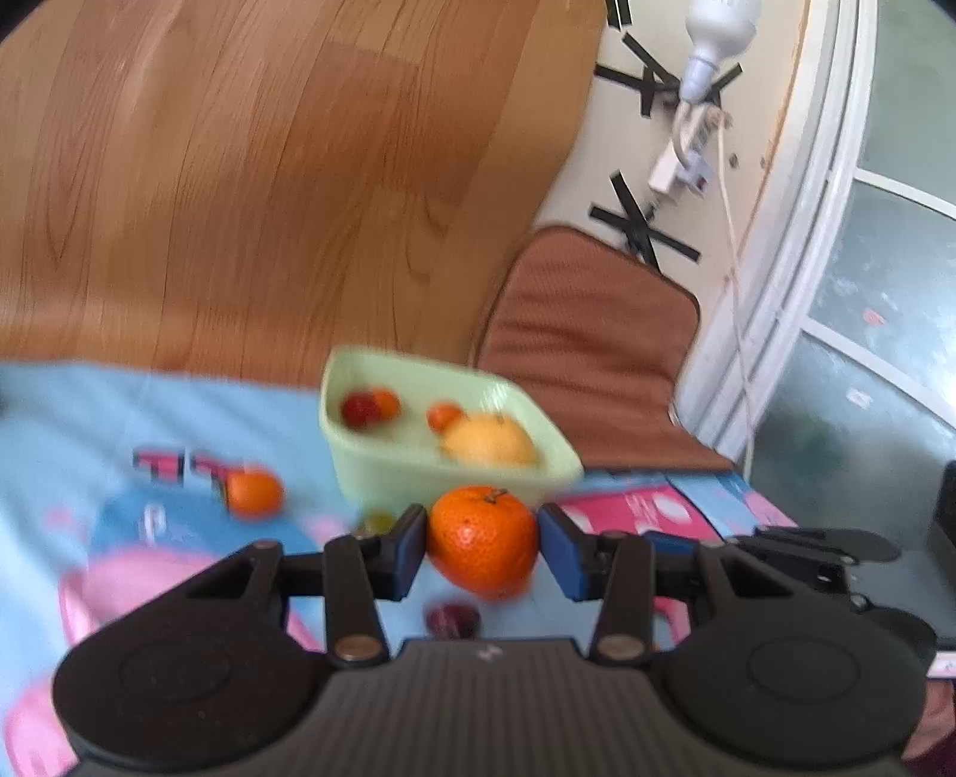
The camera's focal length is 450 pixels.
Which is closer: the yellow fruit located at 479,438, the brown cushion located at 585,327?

the yellow fruit

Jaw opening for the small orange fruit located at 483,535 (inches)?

1.5 inches

